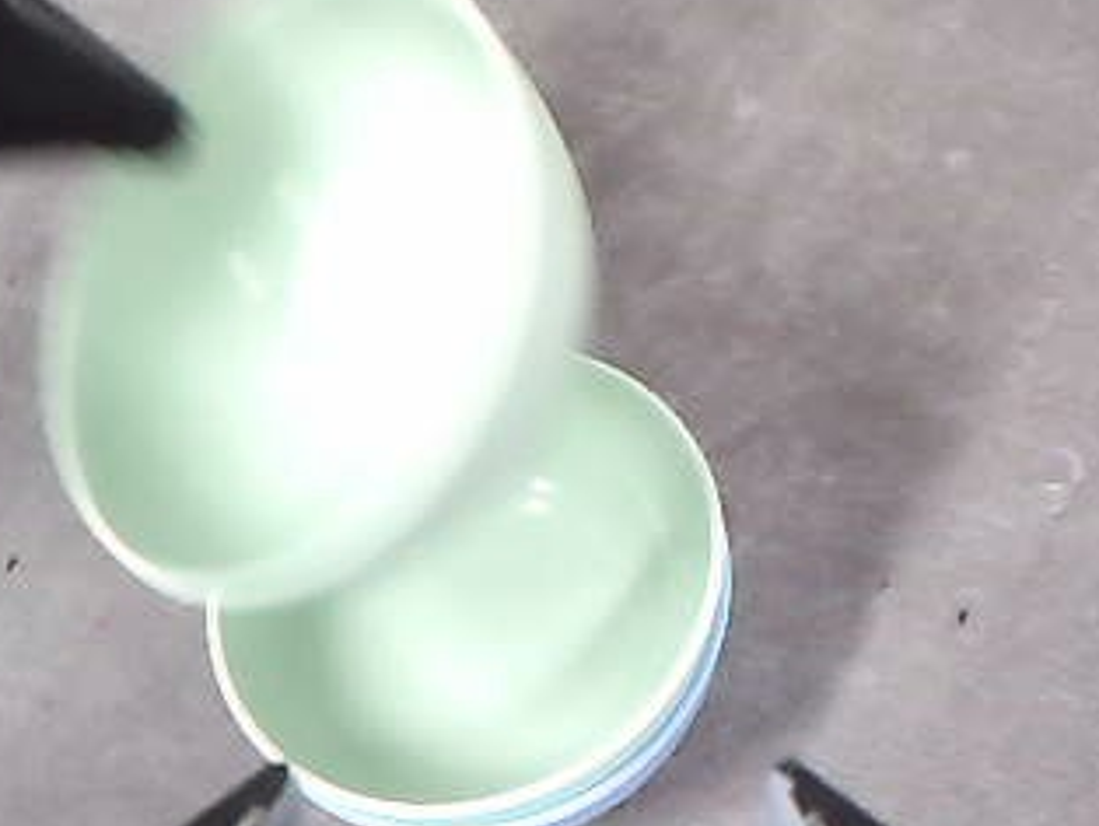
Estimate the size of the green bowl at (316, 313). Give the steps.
True size ~ 13.9 cm
Edge pixels: (144, 579), (495, 35)
Size in pixels = sqrt((495 - 144)**2 + (579 - 35)**2) = 647 px
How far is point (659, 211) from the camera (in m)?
0.54
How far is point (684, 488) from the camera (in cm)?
41.7
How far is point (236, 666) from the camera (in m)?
0.40
